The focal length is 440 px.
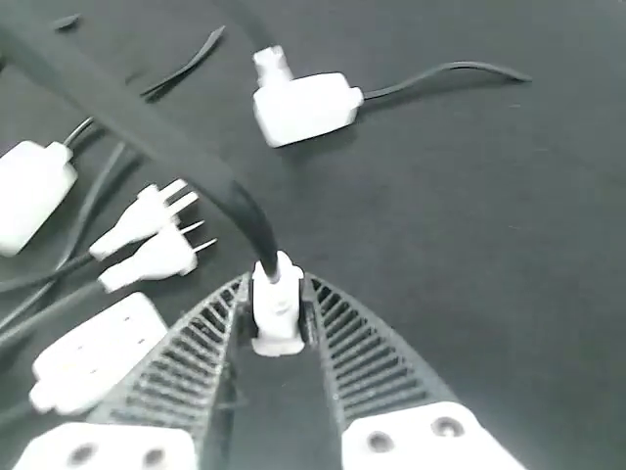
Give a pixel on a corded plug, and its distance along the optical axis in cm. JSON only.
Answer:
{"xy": [274, 319], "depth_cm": 12.3}

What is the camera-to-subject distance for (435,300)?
223 millimetres

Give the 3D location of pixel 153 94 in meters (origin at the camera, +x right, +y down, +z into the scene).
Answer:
(-0.090, -0.078, 0.261)

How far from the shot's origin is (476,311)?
0.222 meters

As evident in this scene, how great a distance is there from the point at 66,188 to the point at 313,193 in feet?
0.415

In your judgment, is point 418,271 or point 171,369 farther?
point 418,271

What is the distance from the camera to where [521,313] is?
224 mm

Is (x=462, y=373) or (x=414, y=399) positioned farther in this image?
(x=462, y=373)

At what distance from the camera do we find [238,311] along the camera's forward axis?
114 mm

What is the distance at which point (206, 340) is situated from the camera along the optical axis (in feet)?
0.333

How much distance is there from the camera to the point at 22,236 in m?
0.210

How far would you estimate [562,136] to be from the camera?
0.273 metres

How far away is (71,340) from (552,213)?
0.818 ft

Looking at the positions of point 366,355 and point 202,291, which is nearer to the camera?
point 366,355

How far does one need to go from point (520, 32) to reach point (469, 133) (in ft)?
0.332

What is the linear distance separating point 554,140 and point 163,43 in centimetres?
24.7

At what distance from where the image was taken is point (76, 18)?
11.00 inches

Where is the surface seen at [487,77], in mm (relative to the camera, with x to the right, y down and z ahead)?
(116, -97, 289)
